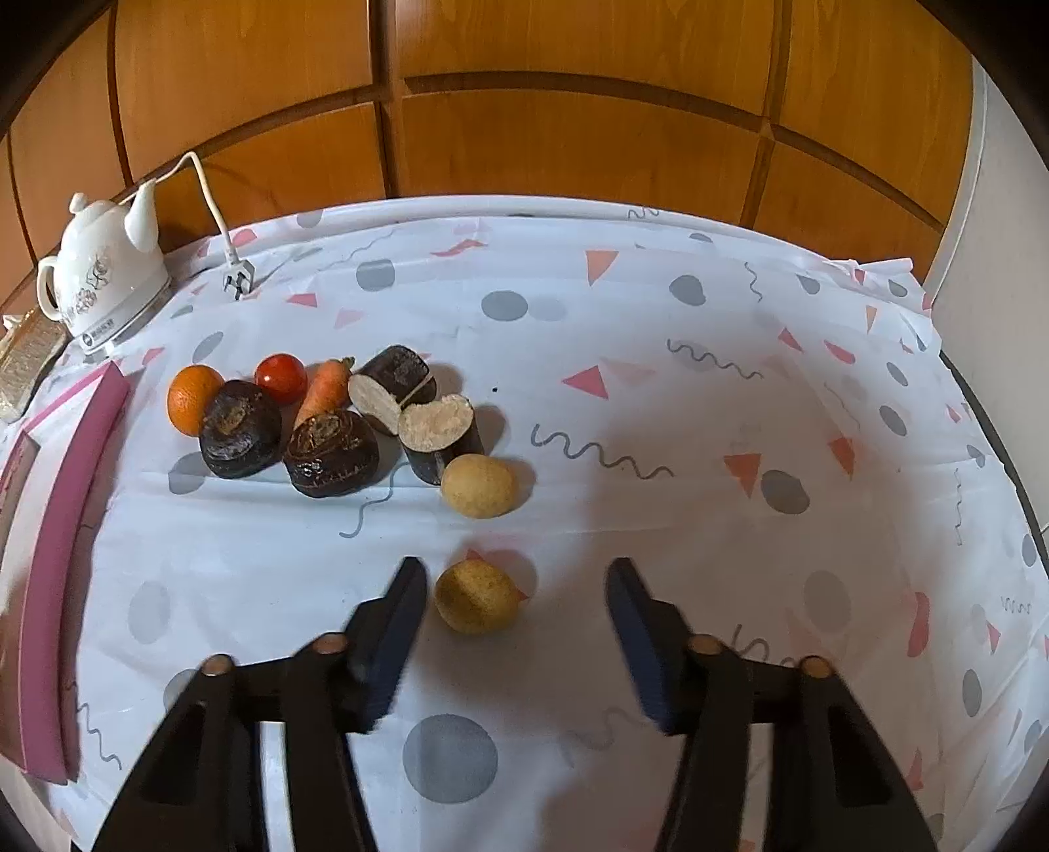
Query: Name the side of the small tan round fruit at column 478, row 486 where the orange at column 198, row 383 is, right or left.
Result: left
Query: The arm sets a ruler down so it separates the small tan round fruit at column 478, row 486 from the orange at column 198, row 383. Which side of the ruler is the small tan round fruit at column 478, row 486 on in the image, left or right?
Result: right
